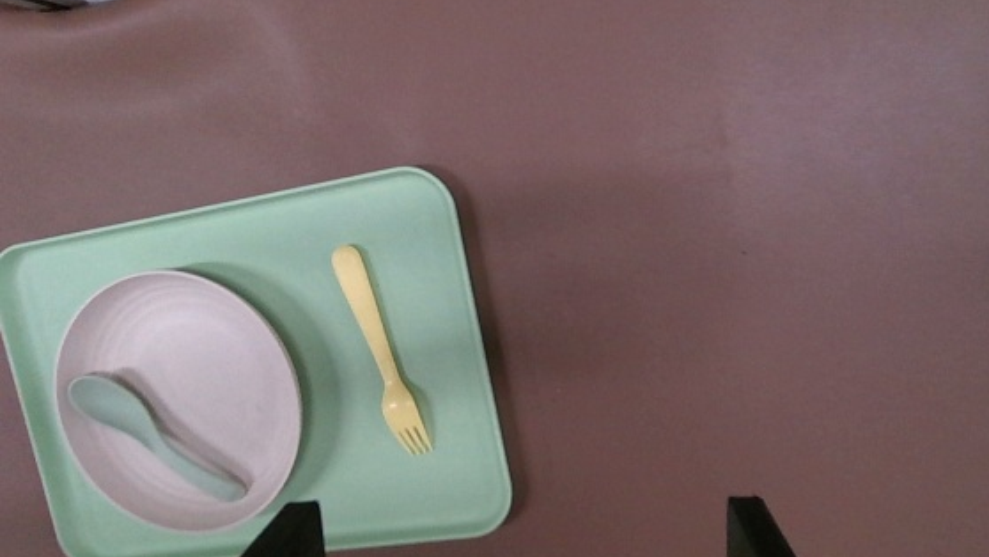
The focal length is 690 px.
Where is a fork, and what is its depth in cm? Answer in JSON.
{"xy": [399, 407], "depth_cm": 48.5}
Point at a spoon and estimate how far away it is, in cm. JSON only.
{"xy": [112, 405], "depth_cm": 50.5}
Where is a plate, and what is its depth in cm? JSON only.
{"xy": [171, 334], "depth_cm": 50.6}
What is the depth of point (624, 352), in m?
0.465
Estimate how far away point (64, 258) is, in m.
0.517
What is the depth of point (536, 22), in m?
0.446
